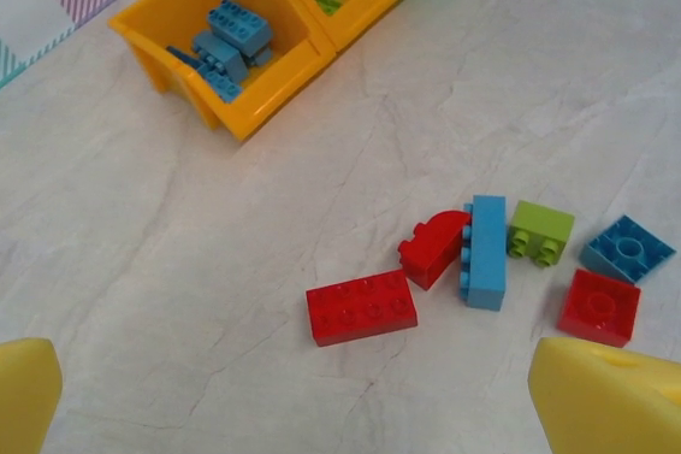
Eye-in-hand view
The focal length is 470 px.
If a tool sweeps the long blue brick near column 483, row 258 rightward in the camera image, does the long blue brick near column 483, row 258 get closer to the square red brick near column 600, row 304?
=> Yes.
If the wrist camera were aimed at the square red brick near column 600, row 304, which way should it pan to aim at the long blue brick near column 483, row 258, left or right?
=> Left.
